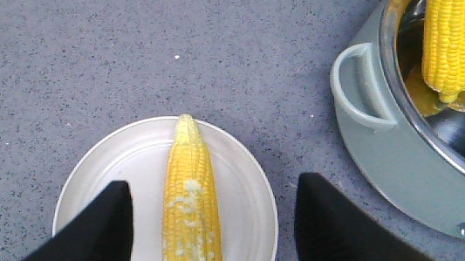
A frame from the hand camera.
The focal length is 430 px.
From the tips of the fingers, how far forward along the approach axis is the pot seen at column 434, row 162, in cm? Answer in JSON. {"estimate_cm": 16.5}
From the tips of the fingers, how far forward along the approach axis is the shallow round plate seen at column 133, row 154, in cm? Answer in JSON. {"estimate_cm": 26.8}
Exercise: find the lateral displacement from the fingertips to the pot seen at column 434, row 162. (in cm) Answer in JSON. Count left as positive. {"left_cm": -15.9}
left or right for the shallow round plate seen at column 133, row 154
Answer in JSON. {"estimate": "left"}
